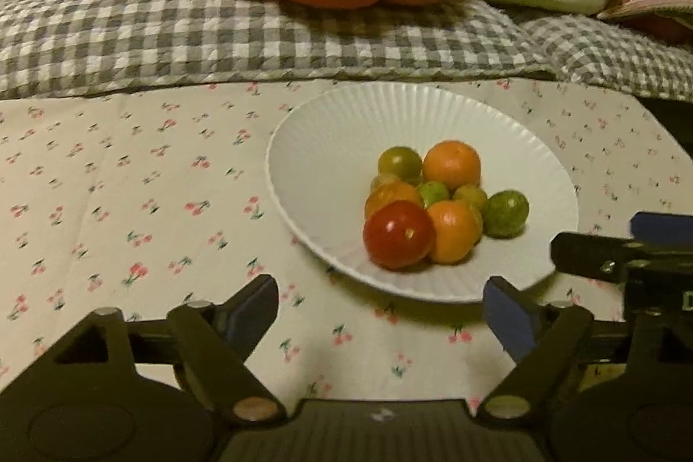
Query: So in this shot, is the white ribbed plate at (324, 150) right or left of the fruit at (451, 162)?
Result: Left
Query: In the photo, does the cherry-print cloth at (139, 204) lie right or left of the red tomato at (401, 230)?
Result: Left
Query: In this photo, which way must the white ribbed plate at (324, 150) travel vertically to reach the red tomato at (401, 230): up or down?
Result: Down
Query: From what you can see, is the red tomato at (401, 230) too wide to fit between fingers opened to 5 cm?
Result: No
